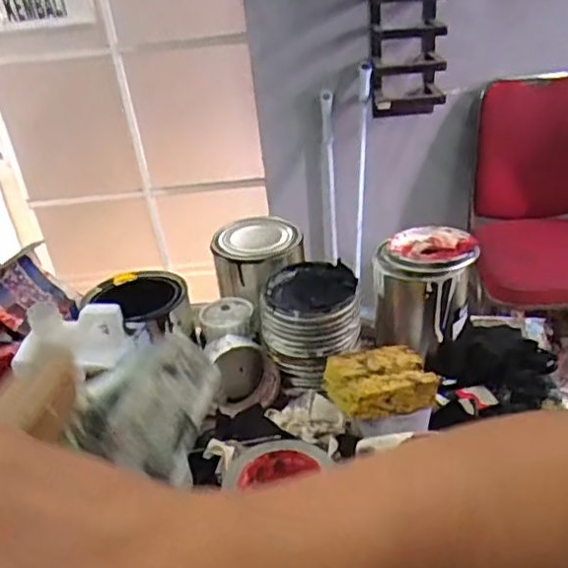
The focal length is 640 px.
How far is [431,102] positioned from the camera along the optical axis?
1857 mm

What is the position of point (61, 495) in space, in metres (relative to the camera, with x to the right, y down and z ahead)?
(-0.065, 0.062, 0.187)

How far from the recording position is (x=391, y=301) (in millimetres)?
726

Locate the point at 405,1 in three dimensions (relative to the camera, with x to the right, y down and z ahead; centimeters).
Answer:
(33.0, -76.1, 174.9)

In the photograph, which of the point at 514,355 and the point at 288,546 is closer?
the point at 288,546

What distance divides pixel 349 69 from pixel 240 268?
1.28 metres

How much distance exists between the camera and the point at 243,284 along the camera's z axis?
746 millimetres

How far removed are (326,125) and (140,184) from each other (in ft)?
2.69

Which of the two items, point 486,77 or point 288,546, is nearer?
point 288,546

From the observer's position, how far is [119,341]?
0.49 metres

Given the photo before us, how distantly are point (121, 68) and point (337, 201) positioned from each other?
786mm

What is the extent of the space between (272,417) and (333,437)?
0.07 meters

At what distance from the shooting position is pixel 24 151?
2247 millimetres

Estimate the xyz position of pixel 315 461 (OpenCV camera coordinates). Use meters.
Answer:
(0.029, 0.165, 0.585)

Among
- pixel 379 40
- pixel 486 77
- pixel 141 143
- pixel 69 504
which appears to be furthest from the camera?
pixel 141 143

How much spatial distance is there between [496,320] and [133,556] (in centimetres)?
74.3

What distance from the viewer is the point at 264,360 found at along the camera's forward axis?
68.8cm

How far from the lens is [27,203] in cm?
231.0

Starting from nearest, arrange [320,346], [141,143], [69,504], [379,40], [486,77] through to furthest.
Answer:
1. [69,504]
2. [320,346]
3. [379,40]
4. [486,77]
5. [141,143]

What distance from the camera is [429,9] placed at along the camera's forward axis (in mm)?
1756

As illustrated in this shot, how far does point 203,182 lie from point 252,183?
184mm

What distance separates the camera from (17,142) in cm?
223.7
